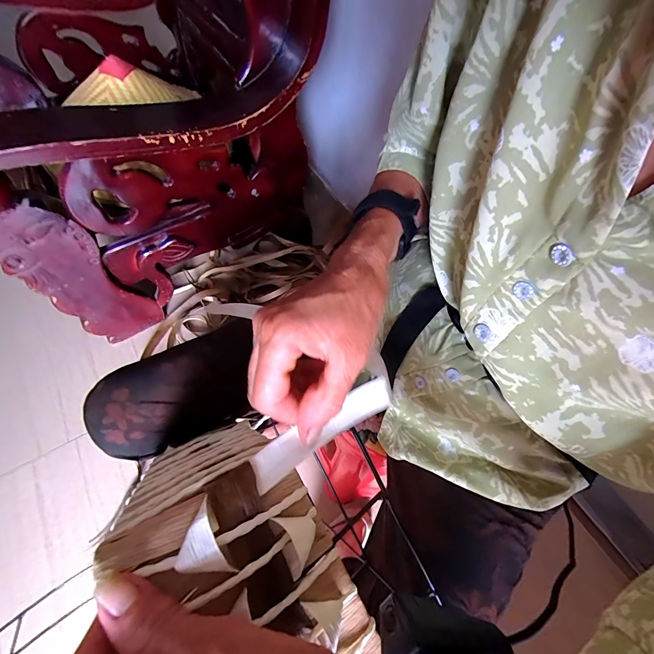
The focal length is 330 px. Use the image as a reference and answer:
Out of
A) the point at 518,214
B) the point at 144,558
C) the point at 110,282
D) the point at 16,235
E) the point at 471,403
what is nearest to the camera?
the point at 144,558

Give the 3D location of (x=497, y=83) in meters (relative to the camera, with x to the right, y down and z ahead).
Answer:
(0.100, -0.142, 0.192)

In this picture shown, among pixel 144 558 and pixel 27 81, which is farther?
pixel 27 81

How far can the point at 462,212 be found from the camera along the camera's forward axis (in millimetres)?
242

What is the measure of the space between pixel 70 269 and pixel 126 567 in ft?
2.41

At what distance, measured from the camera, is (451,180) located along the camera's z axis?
0.780 feet

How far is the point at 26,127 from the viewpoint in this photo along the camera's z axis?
1.672ft

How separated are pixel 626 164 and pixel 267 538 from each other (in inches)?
9.33

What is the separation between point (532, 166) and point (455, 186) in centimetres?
6.3

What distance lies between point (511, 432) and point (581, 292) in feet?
0.53

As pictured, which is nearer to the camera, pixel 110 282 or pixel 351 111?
pixel 110 282

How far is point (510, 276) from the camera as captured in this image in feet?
0.69

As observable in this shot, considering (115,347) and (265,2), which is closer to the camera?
(265,2)

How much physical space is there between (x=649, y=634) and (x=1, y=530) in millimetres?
1078

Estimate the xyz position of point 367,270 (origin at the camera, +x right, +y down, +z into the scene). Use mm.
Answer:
(26, -37, 214)

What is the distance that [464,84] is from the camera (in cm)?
20.2

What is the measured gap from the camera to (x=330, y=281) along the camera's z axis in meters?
0.20

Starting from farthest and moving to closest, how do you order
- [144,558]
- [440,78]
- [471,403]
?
1. [471,403]
2. [440,78]
3. [144,558]

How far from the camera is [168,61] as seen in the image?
1.09 metres

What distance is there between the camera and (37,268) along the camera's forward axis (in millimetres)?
653

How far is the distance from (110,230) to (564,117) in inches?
29.69

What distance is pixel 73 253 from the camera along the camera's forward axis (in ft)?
2.17

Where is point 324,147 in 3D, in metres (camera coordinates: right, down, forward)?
(-0.006, -0.525, 0.963)
